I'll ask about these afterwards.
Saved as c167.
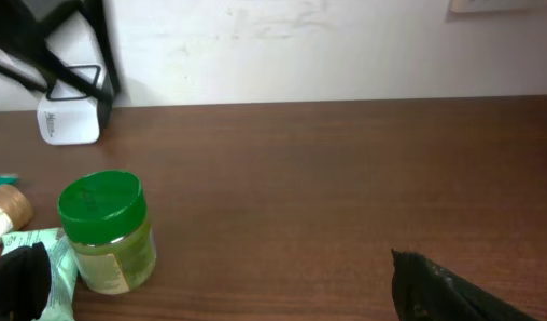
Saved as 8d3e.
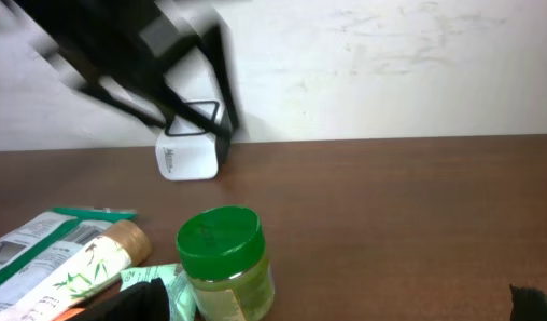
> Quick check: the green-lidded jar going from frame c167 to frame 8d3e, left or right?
Right
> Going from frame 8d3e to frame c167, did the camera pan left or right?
Right
